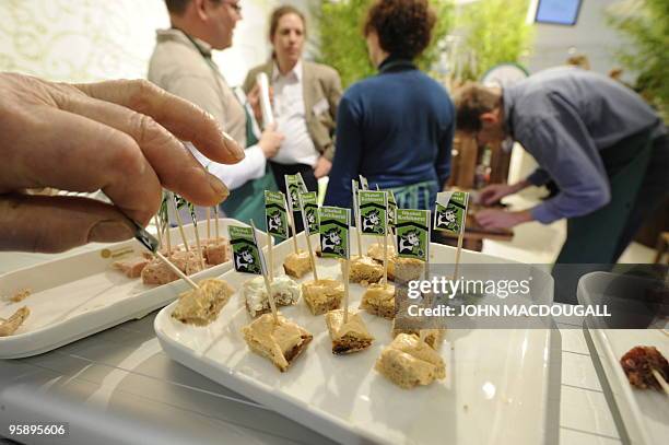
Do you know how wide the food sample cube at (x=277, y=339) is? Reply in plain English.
2.4 cm
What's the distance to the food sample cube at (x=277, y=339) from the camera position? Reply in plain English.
I'd estimate 23.1 cm.
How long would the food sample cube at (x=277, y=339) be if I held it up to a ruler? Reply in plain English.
Somewhere around 3.5 cm.
